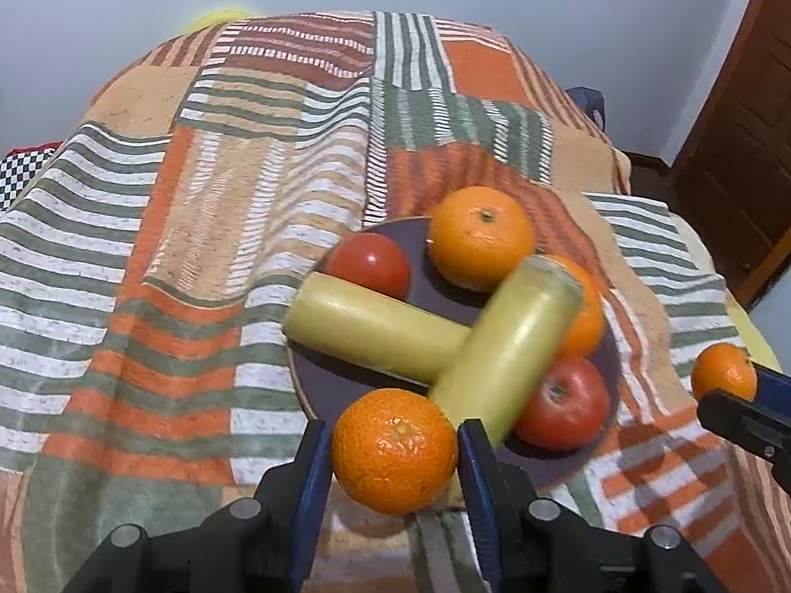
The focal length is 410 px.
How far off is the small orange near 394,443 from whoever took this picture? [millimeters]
103 millimeters

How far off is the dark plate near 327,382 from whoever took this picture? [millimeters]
198 millimeters

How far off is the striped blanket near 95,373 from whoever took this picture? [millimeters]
168 millimeters

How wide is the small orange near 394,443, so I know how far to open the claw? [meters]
0.035 meters

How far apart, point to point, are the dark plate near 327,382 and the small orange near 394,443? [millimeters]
101 millimeters

